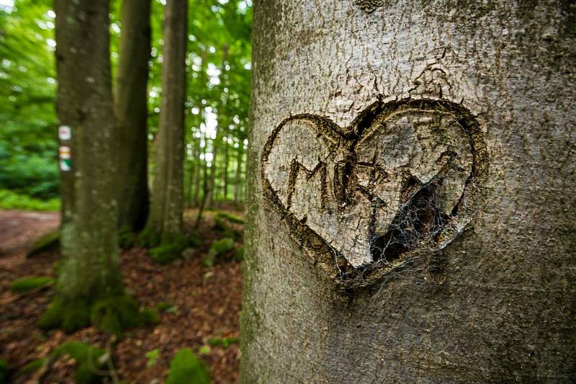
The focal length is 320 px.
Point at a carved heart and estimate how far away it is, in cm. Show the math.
Position in the image: (375, 181)
Edge pixels: (271, 201), (485, 162)
Size in pixels = √((485 − 271)² + (201 − 162)²) = 218 px
Real size ≈ 19.0 cm
Depth = focal length × real size / size in pixels = 320 × 19.0 / 218 = 27.9 cm
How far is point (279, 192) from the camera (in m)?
0.292
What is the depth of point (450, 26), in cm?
26.3
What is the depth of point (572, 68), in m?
0.260
